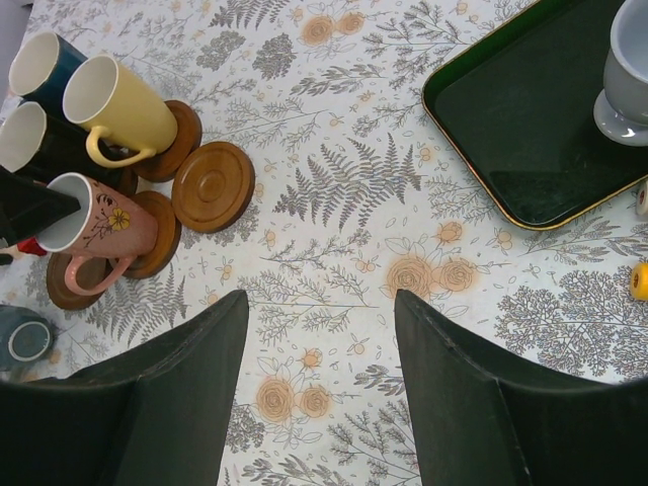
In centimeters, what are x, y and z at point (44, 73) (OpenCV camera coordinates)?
(-34.0, -21.1, 47.7)

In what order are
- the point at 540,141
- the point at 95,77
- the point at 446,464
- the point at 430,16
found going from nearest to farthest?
the point at 446,464
the point at 540,141
the point at 430,16
the point at 95,77

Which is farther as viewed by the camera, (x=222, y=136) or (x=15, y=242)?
(x=222, y=136)

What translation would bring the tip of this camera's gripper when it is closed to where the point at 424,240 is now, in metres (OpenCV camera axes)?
(0.092, -0.025, 0.212)

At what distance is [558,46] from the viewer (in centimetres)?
35.4

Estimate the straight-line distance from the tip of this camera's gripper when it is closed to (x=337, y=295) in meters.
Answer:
0.233

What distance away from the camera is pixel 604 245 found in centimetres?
30.8

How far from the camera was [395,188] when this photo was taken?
0.383 meters

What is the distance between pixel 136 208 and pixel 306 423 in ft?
0.948

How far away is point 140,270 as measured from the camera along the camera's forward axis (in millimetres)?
466

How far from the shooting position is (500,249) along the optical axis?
0.335 meters

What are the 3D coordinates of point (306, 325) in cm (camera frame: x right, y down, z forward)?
(-1.8, 7.5, 38.5)

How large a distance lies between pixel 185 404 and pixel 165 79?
562 mm

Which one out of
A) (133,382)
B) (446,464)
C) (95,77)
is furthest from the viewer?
(95,77)

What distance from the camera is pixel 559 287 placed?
0.313 m

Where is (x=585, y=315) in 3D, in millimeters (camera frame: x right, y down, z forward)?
(201, 52, 302)

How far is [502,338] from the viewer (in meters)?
0.320

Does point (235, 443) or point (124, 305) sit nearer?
point (235, 443)

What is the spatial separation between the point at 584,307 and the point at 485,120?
180 mm

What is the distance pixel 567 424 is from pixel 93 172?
0.541 meters

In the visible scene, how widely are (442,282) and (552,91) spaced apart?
194mm

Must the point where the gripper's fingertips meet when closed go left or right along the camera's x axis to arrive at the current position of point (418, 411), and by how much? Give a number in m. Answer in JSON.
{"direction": "right", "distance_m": 0.028}

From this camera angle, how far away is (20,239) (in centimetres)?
37.2

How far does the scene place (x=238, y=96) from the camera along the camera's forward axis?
48.5 cm

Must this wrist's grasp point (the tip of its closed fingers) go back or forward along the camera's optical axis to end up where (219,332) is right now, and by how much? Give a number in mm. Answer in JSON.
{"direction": "back", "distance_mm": 40}

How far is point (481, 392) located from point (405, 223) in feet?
1.024

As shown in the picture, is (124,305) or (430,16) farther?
(124,305)
